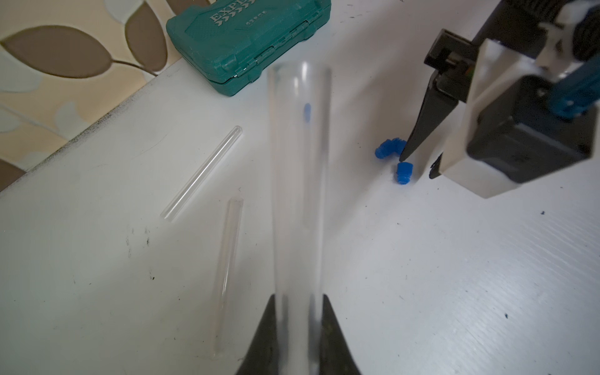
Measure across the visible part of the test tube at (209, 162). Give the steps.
Real size: about 15.3 cm
Edges: (165, 218), (239, 126)
Apparent size = sqrt((239 - 165)^2 + (218 - 126)^2) = 118 px
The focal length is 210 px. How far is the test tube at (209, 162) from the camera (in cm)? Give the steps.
Depth = focal length * real size / apparent size = 210 * 15.3 / 118 = 27.2 cm
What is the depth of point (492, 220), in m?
0.207
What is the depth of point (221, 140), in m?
0.307
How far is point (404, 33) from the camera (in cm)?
33.6
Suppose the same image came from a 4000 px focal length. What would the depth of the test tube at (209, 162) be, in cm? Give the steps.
Depth = focal length * real size / apparent size = 4000 * 15.3 / 118 = 518.6 cm
